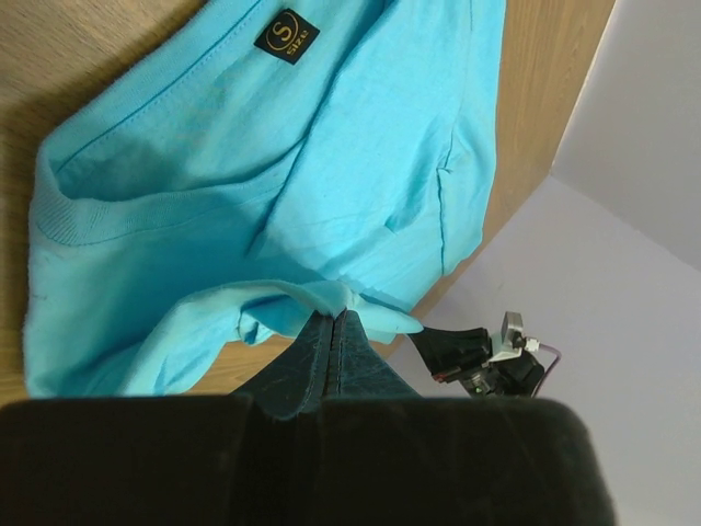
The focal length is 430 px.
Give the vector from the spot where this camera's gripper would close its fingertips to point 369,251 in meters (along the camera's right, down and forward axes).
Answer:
(0.019, -0.031, 0.206)

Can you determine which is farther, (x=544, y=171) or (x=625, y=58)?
(x=544, y=171)

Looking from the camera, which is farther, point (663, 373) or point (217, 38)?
point (663, 373)

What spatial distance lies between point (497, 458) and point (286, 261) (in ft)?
0.807

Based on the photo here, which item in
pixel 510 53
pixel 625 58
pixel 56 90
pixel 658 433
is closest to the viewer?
pixel 56 90

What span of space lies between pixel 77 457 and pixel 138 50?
131mm

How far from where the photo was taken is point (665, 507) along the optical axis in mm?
748

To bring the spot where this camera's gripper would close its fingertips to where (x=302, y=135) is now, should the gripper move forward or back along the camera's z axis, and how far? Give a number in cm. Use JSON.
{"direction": "forward", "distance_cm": 5.6}

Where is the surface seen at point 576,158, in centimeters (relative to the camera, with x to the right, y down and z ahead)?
(41.1, -20.4, 78.4)

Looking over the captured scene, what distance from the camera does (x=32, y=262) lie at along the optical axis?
134mm

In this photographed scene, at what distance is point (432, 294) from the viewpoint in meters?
0.791

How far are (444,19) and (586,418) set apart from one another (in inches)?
32.36

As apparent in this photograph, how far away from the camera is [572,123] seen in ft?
2.318

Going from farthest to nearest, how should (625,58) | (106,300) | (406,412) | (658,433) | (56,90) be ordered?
(658,433), (625,58), (106,300), (56,90), (406,412)

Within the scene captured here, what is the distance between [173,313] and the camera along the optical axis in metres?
0.177

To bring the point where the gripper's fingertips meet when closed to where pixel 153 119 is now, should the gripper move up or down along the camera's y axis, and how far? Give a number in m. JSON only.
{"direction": "up", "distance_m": 0.066}

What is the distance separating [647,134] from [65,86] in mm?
711

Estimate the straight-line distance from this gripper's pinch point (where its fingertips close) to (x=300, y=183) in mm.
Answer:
97

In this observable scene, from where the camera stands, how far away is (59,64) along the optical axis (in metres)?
0.114

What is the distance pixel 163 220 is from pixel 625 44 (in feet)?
1.906

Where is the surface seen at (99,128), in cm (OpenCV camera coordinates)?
(-7.7, -4.3, 12.9)

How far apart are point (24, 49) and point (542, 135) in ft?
2.043

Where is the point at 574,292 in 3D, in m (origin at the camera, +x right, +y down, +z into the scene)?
(0.443, 0.046, 0.855)

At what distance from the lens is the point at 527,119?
1.610 ft

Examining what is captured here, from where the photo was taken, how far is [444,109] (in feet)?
0.949

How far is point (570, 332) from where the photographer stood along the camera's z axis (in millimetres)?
844
